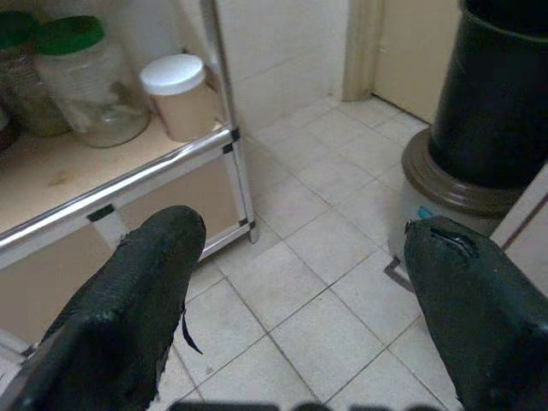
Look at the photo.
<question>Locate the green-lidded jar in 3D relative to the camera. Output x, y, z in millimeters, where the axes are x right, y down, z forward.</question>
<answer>(-323, -212, 592)</answer>
